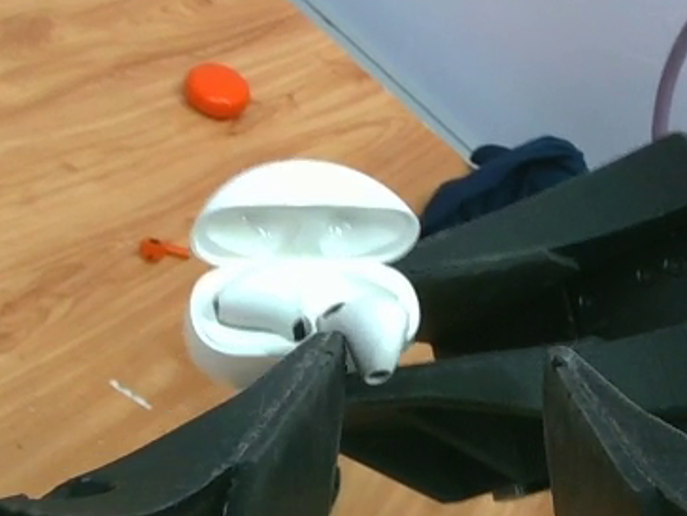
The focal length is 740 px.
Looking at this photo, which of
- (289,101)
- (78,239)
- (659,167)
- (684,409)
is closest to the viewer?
(684,409)

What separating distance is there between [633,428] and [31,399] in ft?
1.20

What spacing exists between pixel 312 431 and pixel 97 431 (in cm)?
30.7

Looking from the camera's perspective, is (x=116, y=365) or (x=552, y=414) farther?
(x=116, y=365)

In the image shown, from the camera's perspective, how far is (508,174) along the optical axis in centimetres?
54.5

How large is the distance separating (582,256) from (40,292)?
1.123ft

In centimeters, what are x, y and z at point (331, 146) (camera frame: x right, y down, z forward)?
(-0.9, -9.1, 61.1)

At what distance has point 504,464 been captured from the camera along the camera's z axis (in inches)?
7.42

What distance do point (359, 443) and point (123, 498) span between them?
12.0 cm

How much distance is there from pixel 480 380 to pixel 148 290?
1.089 feet

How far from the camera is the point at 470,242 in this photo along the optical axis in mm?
181

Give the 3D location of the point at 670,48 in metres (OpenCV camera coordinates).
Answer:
(0.281, -0.181, 0.604)

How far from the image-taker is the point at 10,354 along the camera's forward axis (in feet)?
1.34

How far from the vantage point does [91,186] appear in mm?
495

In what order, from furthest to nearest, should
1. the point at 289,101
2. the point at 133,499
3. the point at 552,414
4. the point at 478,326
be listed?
the point at 289,101 → the point at 478,326 → the point at 552,414 → the point at 133,499

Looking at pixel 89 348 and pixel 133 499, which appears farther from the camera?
pixel 89 348

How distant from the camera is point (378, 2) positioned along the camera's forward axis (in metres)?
0.77

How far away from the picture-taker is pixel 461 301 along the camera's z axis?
0.637 ft

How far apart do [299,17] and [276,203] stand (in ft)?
1.97

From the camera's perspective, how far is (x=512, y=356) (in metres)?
0.17

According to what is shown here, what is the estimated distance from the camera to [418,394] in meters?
0.16

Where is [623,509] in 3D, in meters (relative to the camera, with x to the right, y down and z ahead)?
(0.031, 0.028, 0.077)

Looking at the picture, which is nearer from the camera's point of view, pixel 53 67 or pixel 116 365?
pixel 116 365
